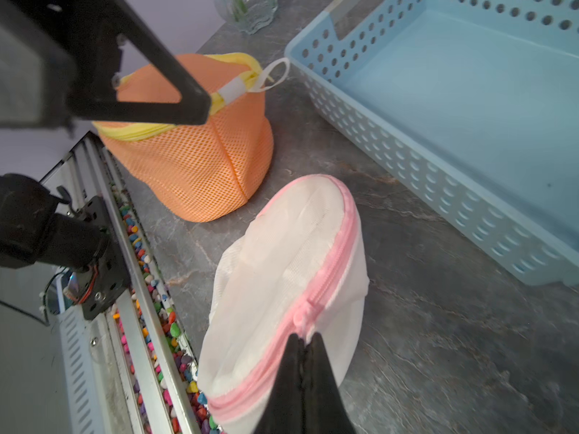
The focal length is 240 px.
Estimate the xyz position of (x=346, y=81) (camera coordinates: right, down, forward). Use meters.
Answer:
(0.073, -0.162, 0.306)

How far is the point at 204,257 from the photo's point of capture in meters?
0.30

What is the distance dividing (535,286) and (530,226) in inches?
3.50

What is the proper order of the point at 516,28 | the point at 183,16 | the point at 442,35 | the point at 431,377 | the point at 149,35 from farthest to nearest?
1. the point at 183,16
2. the point at 442,35
3. the point at 516,28
4. the point at 431,377
5. the point at 149,35

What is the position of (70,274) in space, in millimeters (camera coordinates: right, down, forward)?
(-334, 82, 391)

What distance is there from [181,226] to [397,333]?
28.5 centimetres

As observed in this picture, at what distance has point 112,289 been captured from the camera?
1.101 feet

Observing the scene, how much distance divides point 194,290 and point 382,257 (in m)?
0.21

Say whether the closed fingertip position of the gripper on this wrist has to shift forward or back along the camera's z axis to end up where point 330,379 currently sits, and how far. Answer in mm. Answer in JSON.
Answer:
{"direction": "back", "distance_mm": 24}

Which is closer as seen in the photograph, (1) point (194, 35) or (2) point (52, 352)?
(2) point (52, 352)

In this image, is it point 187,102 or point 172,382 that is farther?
point 172,382

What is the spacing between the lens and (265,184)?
12.04 inches

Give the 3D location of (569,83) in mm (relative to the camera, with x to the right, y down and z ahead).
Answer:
(252, -112, 203)

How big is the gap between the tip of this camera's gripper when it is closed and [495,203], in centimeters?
12.6

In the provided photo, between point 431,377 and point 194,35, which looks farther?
point 194,35

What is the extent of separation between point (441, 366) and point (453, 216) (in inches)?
4.17

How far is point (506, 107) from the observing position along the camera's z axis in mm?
219

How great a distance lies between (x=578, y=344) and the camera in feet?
0.50

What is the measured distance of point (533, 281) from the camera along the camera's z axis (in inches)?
6.23

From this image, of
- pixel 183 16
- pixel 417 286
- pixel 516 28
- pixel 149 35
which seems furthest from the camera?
pixel 183 16

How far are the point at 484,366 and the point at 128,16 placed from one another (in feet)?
0.92

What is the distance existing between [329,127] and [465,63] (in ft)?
0.51

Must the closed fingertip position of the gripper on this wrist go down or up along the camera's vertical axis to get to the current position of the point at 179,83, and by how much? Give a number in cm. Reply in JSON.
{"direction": "up", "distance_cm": 10.7}

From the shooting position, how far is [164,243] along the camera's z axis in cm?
34.2

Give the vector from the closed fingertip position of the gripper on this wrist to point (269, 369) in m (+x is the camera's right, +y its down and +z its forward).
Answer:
(-0.013, 0.008, 0.003)

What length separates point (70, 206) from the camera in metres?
0.45

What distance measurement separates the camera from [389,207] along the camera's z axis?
233mm
